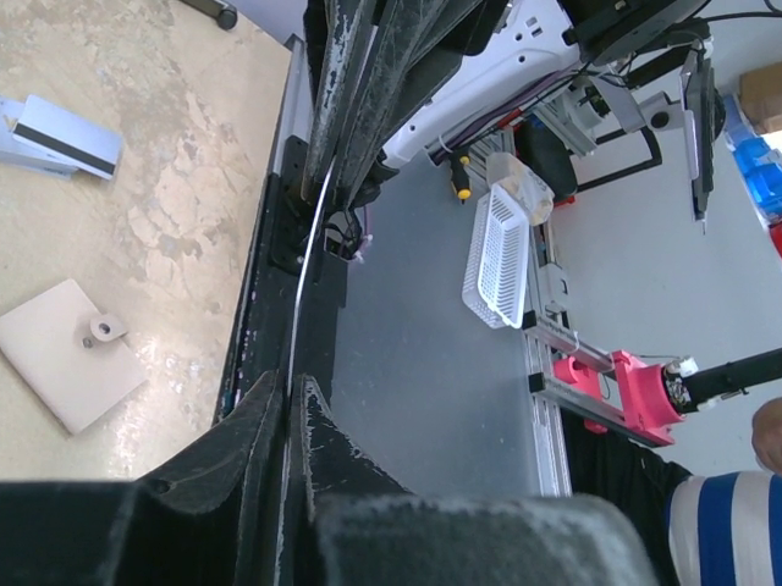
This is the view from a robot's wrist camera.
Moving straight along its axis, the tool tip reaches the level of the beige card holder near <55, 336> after 0.17 m.
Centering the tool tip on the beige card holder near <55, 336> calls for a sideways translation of 0.20 m to the left.
